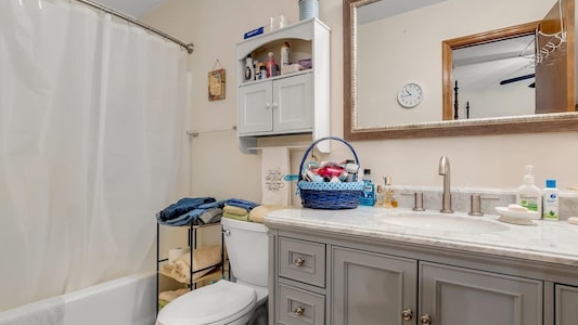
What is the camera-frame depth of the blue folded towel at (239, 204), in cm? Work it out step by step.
Edges: (225, 200), (255, 207)
Actual size across the view: about 17.0 cm
Apparent size = sqrt((255 - 225)^2 + (207 - 200)^2) = 31 px
Focal length: about 300 px
Distance from the camera = focal length * actual size / apparent size = 300 * 17.0 / 31 = 164.5 cm
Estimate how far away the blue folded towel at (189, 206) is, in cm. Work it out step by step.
Edges: (158, 220), (213, 197)
Actual size across the view: about 36.0 cm
Apparent size = sqrt((213 - 158)^2 + (220 - 197)^2) = 60 px
Distance from the camera = focal length * actual size / apparent size = 300 * 36.0 / 60 = 180.0 cm
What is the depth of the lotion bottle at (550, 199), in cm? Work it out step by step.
Edges: (550, 178), (550, 219)
Actual size across the view: about 14.5 cm
Apparent size = 219 - 178 = 41 px
Distance from the camera = focal length * actual size / apparent size = 300 * 14.5 / 41 = 106.1 cm
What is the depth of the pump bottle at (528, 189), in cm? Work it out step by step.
Edges: (528, 165), (538, 218)
Actual size across the view: about 19.1 cm
Apparent size = sqrt((538 - 528)^2 + (218 - 165)^2) = 54 px
Distance from the camera = focal length * actual size / apparent size = 300 * 19.1 / 54 = 106.1 cm
